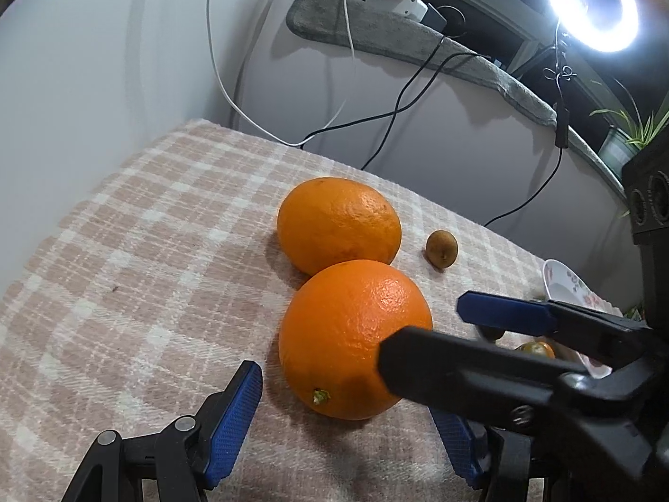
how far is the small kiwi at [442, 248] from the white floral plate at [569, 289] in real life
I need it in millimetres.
216

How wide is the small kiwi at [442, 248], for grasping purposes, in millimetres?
30

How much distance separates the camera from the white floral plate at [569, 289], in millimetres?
282

